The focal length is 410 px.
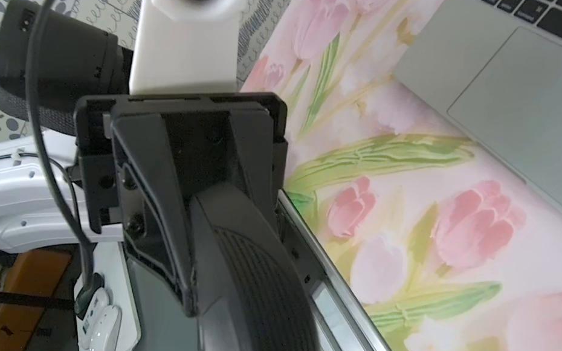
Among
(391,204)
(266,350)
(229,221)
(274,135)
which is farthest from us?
(391,204)

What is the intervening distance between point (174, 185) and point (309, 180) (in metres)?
0.358

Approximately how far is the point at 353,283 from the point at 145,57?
0.310 meters

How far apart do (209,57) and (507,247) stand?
0.877 ft

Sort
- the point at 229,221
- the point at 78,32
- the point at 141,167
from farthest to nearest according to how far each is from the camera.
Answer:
the point at 78,32, the point at 141,167, the point at 229,221

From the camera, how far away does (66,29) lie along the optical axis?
0.779 ft

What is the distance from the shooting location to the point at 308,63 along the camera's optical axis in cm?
56.7

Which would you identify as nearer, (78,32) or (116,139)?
(116,139)

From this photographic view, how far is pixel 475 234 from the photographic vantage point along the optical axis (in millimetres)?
340

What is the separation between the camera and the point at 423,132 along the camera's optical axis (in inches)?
15.84

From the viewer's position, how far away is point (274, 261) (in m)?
0.106

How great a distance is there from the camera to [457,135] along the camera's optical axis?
0.375 metres

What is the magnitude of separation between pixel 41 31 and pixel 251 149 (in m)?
0.148

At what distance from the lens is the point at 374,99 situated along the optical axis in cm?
45.9

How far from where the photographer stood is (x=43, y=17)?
23.3 centimetres

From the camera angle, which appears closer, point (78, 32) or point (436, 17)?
point (78, 32)

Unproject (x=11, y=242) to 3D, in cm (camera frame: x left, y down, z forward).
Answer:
(28.4, 6.6, 41.3)

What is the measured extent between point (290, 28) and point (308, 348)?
0.575 metres

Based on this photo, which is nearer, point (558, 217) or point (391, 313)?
point (558, 217)

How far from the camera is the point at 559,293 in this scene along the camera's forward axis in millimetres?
288

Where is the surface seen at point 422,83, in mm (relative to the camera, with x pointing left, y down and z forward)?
(-140, -85, 413)

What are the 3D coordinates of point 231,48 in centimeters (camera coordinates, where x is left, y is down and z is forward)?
(2.3, -5.4, 18.7)

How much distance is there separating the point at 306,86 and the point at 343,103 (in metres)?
0.079
